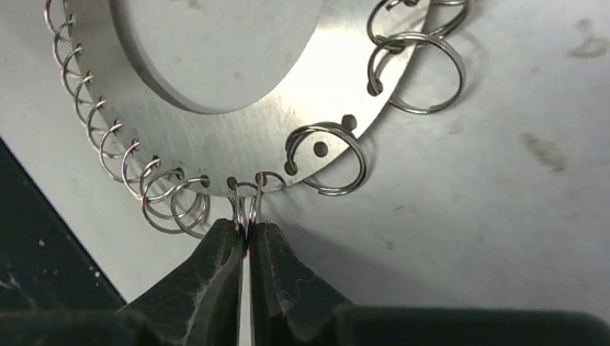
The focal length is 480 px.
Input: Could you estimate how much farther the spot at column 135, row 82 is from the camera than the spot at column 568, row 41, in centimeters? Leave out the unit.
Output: 6.5
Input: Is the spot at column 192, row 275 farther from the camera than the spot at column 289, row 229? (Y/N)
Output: N
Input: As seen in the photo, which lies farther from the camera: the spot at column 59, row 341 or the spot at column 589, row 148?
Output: spot at column 589, row 148
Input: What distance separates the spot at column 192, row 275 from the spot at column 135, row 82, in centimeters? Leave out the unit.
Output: 10.0
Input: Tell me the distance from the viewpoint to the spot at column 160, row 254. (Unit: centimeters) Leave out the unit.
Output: 18.6
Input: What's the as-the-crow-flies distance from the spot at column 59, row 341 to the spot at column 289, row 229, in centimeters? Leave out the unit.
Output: 12.0
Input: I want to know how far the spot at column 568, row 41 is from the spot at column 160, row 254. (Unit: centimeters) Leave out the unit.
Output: 15.1
